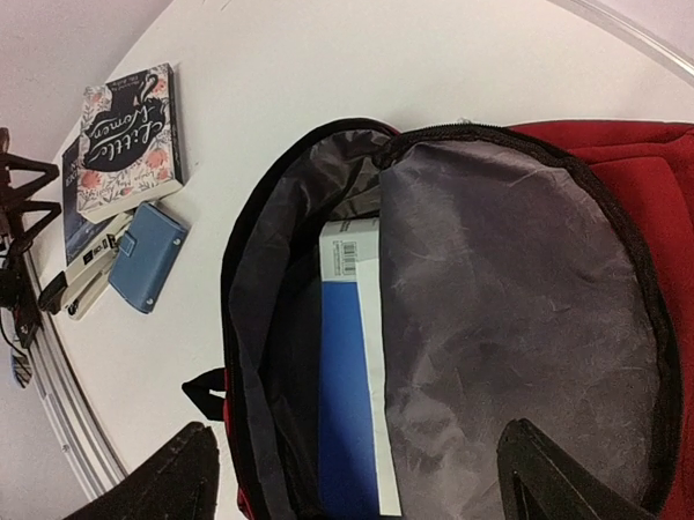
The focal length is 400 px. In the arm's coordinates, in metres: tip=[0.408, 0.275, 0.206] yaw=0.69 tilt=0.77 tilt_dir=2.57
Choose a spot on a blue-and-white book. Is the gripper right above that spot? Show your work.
Blue-and-white book: at (353, 405)
Spot straight below the gripper: (431, 391)
Error right in the picture ≈ -0.066 m
Error up in the picture ≈ -0.018 m
Picture right, in the arm's axes = (cos(yaw), sin(yaw)) = (cos(0.69), sin(0.69)) = (0.771, 0.637)
Picture up, in the arm's axes = (-sin(yaw), cos(yaw)) = (-0.637, 0.771)
Move = error right * picture right + error up * picture up = -0.066 * (0.771, 0.637) + (-0.018) * (-0.637, 0.771) = (-0.039, -0.056) m
New position = tip + move = (0.408, 0.275) + (-0.039, -0.056) = (0.369, 0.219) m
Length of the move = sqrt((-0.039)^2 + (-0.056)^2) = 0.068 m
Lined up (within 0.02 m)? 0.068 >= 0.02, so no
